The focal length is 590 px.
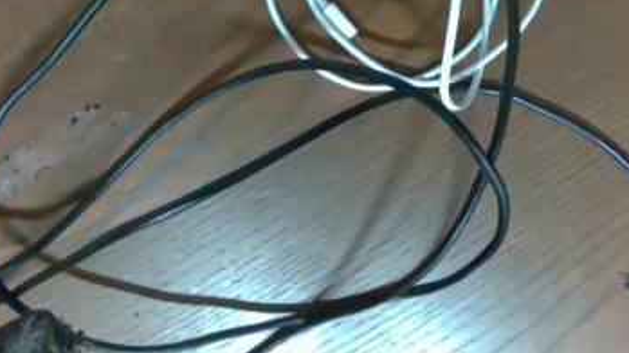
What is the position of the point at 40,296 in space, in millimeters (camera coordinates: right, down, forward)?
(-133, 58, 294)

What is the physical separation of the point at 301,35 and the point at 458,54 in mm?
71

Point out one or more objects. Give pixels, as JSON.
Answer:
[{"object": "black cord", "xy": [503, 206]}]

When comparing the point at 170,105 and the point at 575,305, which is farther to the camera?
the point at 575,305

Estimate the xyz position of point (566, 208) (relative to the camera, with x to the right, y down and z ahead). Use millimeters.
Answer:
(126, 16, 284)

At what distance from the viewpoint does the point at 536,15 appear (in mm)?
258

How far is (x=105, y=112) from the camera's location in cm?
26.9

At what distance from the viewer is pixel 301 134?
273mm

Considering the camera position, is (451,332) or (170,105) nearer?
(170,105)

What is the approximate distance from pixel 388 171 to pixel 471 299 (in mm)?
82

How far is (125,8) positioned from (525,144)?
19.3 centimetres

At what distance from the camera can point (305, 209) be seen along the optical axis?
28.3cm

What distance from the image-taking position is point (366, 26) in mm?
259

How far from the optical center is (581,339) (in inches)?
12.01

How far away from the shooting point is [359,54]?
0.844ft

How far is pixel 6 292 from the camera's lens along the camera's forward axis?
0.955 feet

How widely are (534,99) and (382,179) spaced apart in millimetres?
81
